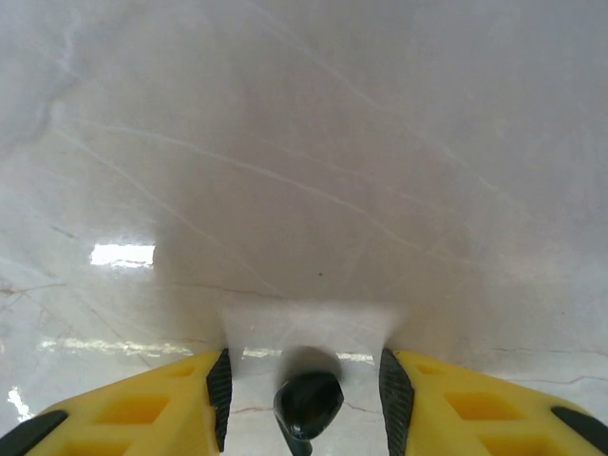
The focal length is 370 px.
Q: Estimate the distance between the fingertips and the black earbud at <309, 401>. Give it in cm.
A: 0.8cm
